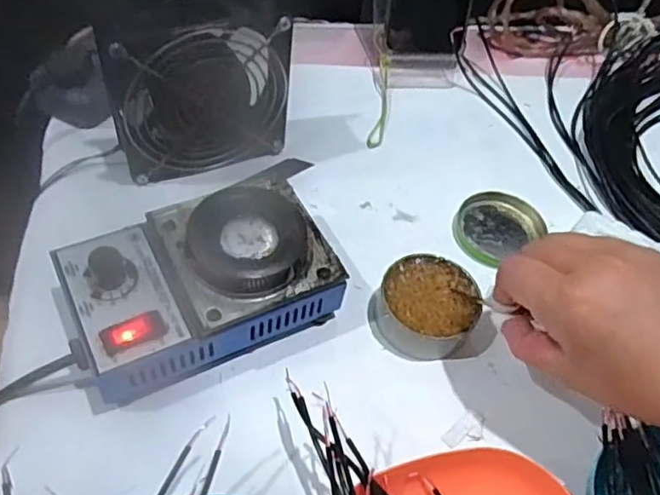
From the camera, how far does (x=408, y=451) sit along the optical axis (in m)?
0.334

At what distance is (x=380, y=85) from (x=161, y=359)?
327mm

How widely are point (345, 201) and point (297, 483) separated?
0.211m

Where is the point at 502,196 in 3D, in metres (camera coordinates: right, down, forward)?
(0.134, -0.040, 0.459)

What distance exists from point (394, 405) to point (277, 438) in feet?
0.241

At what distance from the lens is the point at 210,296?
0.331 m

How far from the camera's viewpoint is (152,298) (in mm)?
329

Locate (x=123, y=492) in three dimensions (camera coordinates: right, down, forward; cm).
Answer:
(-10.7, 12.7, 29.9)

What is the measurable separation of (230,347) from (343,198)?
160mm

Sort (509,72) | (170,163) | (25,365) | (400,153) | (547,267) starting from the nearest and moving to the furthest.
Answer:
(547,267), (25,365), (170,163), (400,153), (509,72)

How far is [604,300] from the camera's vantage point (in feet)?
0.894

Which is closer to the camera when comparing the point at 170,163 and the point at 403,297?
the point at 403,297

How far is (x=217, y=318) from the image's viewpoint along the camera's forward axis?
0.324m

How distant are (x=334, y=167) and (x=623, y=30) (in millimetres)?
337

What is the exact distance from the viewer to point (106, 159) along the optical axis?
43.7 cm

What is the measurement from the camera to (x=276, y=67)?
410 millimetres

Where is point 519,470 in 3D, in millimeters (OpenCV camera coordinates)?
(101, 119, 310)

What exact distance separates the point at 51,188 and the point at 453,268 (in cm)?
28.3

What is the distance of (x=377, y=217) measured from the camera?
0.441 m

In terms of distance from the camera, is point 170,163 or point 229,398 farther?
point 170,163

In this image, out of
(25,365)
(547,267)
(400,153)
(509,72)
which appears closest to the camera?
(547,267)

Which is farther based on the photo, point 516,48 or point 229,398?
point 516,48

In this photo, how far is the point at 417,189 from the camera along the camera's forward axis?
46.1cm
